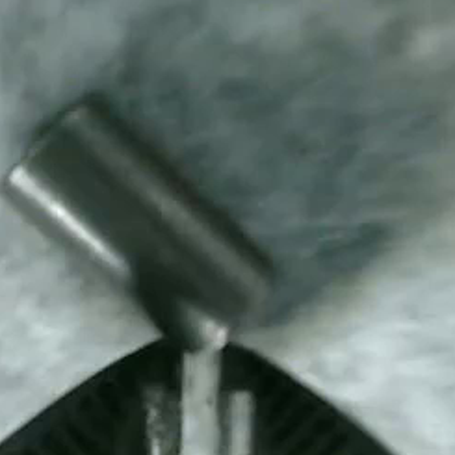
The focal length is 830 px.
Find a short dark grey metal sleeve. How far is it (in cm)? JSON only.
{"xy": [90, 181], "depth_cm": 11.3}
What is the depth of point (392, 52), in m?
0.116
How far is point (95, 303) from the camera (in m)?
0.123
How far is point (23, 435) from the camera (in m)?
0.098
